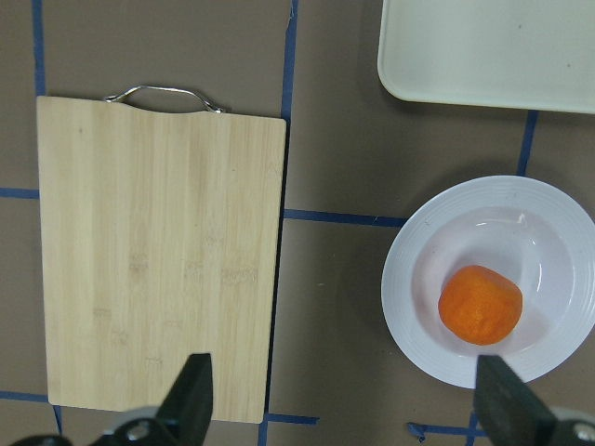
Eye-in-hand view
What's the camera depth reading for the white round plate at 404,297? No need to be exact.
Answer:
Roughly 436 millimeters.
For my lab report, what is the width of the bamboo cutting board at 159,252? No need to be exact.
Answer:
About 242 millimeters.
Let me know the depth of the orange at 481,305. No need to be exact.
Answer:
The orange at 481,305 sits about 397 millimeters away.
